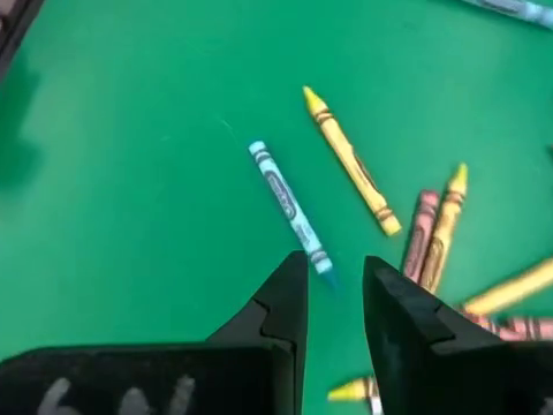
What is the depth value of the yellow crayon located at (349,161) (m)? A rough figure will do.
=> About 0.20 m
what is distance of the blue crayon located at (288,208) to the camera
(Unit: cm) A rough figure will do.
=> About 20 cm
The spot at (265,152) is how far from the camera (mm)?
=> About 208 mm
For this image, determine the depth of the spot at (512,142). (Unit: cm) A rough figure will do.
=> About 20 cm
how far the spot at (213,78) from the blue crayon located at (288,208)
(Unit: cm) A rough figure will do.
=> About 9 cm
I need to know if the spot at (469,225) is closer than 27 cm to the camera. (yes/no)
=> Yes
